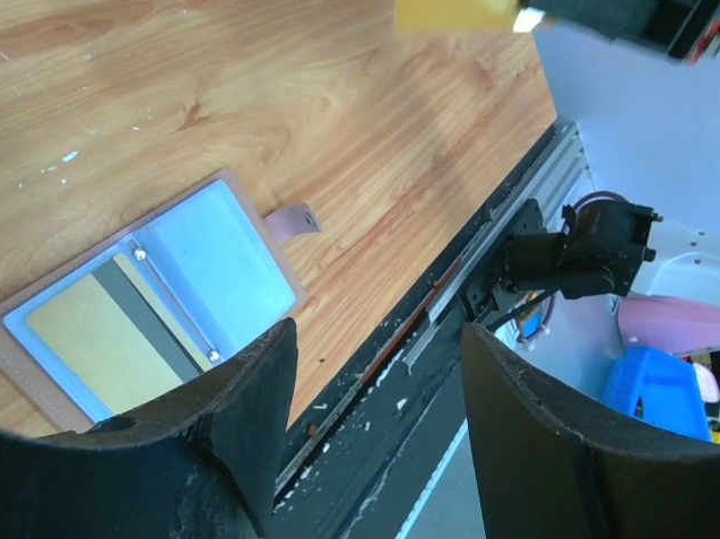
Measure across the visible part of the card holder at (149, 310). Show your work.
True span ≈ 17.6 cm
Edges: (19, 388), (309, 212)
Apparent span = √((309 − 19)² + (388 − 212)²) = 339 px
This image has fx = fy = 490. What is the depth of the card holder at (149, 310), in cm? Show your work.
Distance from the camera = focal length × true span ÷ apparent span = 490 × 17.6 ÷ 339 = 25.4 cm
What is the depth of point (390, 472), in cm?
40.4
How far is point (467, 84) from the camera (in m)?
0.52
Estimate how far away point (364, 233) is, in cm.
39.6
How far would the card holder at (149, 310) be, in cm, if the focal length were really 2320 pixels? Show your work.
Distance from the camera = focal length × true span ÷ apparent span = 2320 × 17.6 ÷ 339 = 120.4 cm
